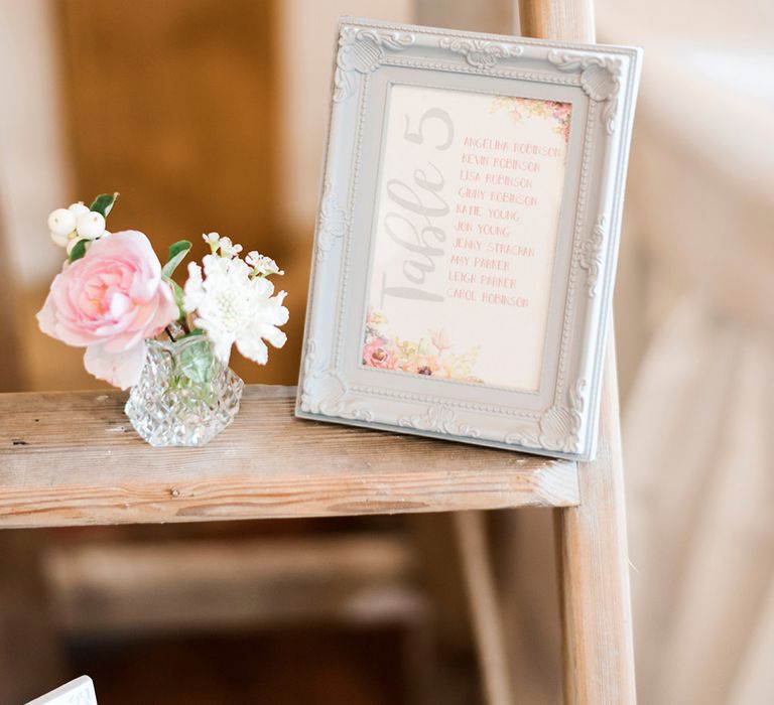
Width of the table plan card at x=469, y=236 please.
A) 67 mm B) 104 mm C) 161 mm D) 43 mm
C)
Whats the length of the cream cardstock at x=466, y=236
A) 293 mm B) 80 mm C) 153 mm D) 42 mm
C)
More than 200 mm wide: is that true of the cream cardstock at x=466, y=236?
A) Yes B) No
B)
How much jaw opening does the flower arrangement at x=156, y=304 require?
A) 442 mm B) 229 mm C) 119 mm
C)
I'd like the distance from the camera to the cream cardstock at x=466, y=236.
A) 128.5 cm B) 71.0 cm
B)
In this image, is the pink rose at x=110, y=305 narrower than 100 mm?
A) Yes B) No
A)
